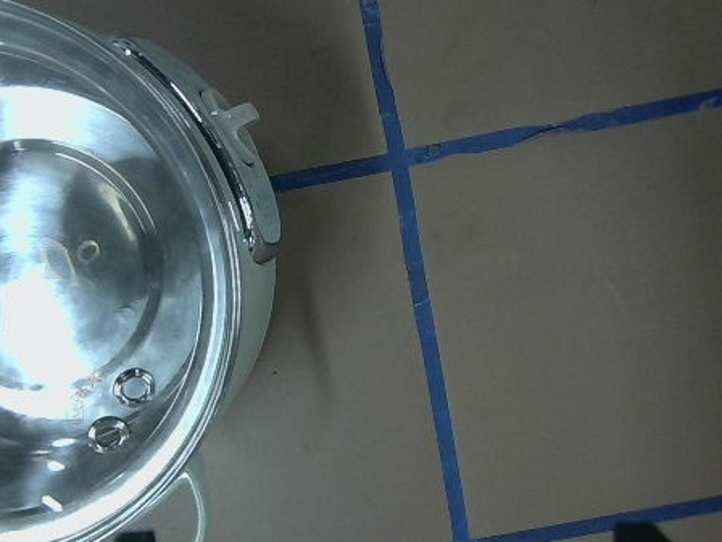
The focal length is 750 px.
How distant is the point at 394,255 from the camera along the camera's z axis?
0.434m

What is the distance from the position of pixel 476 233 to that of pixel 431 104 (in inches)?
3.05

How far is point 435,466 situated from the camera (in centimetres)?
44.9

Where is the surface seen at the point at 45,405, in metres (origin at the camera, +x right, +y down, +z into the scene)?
(-0.159, 0.068, 0.372)

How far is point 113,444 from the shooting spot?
34.0 centimetres

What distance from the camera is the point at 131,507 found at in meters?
0.315

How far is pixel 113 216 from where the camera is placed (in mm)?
372

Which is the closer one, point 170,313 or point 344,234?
point 170,313

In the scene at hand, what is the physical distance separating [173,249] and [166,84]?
93 mm

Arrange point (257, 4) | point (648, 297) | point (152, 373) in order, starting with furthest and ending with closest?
point (648, 297) → point (257, 4) → point (152, 373)

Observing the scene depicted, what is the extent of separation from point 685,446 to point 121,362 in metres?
0.328

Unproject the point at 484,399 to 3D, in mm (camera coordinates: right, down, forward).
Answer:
(72, 75, 445)

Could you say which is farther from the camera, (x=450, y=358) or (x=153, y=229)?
(x=450, y=358)

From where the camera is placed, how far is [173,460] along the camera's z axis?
309 millimetres

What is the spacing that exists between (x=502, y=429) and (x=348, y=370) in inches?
3.83

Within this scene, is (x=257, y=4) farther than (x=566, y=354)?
No

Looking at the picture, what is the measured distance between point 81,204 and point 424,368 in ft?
0.695

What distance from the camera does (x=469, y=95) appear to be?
0.424 meters

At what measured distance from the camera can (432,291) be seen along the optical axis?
0.437m

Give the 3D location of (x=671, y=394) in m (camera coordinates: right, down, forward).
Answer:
(0.182, 0.072, 0.449)

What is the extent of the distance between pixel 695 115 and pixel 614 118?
0.045m

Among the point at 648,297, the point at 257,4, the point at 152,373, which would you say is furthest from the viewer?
the point at 648,297

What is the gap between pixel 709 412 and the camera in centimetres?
45.1
